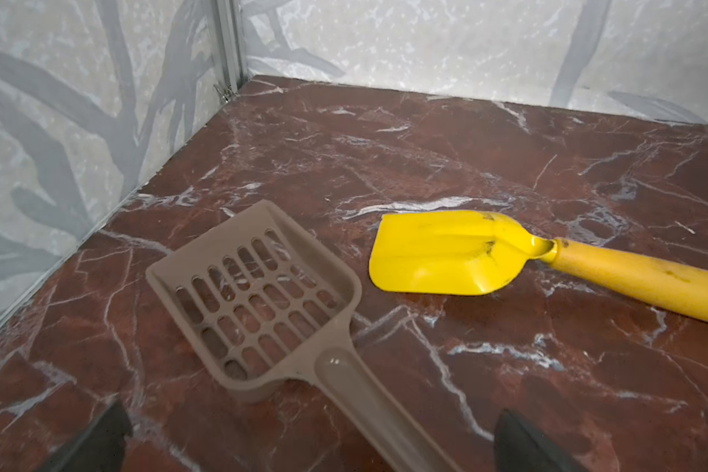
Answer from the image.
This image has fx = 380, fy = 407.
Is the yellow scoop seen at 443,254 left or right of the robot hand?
right
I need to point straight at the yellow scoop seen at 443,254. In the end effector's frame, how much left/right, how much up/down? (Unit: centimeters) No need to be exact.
right 8 centimeters / down 3 centimeters
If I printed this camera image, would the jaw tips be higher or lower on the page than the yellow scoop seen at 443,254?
lower
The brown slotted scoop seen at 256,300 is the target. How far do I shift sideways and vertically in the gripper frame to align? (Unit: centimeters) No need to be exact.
left 3 centimeters / down 6 centimeters
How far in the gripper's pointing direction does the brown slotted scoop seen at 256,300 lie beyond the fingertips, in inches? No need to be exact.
5 inches
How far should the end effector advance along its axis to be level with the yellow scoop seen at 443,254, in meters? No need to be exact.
0.13 meters
